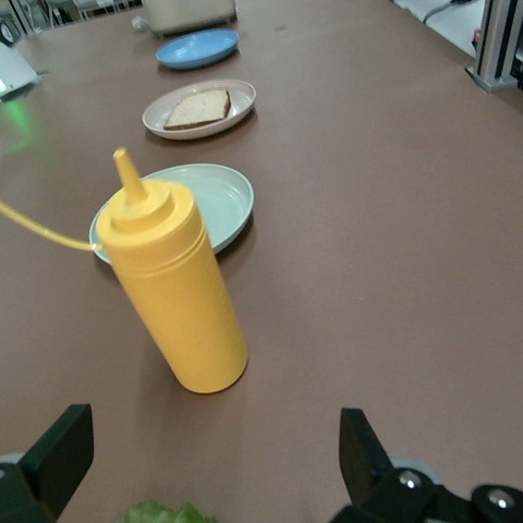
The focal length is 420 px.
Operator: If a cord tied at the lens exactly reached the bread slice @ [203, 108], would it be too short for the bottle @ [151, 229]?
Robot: no
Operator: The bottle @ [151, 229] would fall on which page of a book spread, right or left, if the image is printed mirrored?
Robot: right
